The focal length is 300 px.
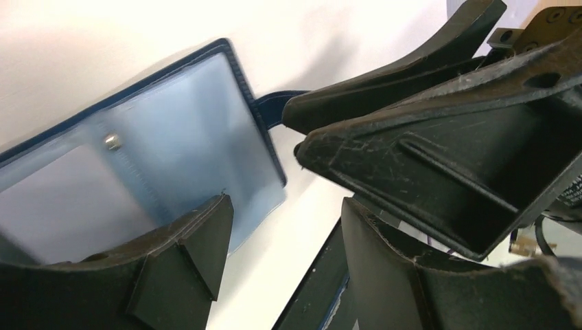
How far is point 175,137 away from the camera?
14.1 centimetres

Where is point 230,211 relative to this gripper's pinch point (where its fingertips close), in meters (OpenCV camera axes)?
(-0.028, 0.005, 0.000)

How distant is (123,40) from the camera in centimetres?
12.1

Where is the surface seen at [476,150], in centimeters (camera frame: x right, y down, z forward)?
(6.8, -0.7, 11.1)

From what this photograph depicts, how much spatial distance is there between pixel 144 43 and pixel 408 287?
0.448ft

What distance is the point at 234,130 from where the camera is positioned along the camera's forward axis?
0.565 ft

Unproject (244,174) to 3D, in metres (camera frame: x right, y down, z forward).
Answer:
(-0.031, 0.003, 0.181)

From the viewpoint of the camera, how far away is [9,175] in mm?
98

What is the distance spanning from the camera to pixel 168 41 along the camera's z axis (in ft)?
0.449

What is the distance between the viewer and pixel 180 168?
145 mm

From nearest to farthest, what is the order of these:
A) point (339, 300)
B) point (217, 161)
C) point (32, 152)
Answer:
point (32, 152) → point (217, 161) → point (339, 300)

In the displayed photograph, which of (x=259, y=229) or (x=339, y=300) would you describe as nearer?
(x=259, y=229)

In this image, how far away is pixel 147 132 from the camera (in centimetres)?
13.1

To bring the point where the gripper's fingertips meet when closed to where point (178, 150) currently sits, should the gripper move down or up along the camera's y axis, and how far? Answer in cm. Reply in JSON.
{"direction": "up", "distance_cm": 2.5}

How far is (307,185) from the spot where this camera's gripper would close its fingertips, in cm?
9.3

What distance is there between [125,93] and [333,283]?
0.812 ft

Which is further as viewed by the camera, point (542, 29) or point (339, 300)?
point (339, 300)

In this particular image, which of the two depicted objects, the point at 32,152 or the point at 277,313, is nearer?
the point at 32,152

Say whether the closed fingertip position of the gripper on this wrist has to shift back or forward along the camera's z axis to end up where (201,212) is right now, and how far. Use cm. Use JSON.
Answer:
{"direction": "back", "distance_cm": 3.4}

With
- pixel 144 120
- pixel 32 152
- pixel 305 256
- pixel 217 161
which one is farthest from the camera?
pixel 305 256

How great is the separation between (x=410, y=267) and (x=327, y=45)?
0.216 metres

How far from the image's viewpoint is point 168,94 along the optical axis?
0.451ft

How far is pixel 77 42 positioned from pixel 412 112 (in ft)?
0.408

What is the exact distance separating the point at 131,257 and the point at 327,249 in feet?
0.737

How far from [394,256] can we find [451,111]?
57mm

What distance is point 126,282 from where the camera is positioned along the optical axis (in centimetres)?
6.0

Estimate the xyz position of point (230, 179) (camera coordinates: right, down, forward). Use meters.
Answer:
(-0.037, 0.006, 0.172)
